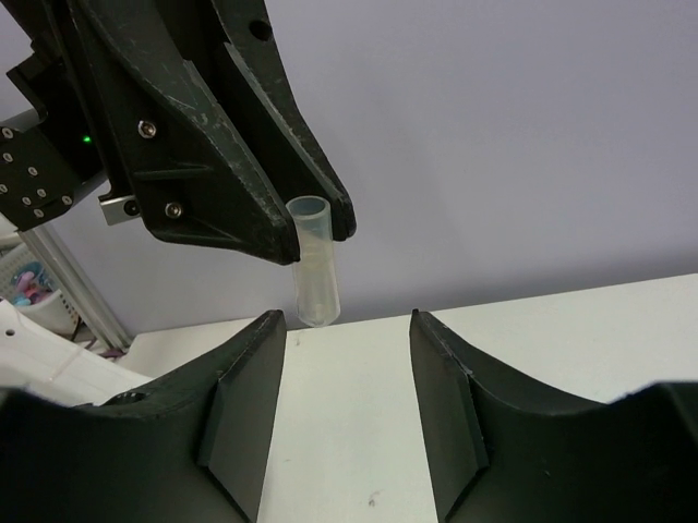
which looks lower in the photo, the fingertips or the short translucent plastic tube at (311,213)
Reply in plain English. In the photo, the fingertips appear lower than the short translucent plastic tube at (311,213).
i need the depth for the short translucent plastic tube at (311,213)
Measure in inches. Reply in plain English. Roughly 4.7 inches from the viewpoint.
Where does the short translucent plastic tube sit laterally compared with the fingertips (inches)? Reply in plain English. I'd say 0.4 inches left.
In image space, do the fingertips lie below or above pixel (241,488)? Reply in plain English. The fingertips appear above pixel (241,488) in the picture.
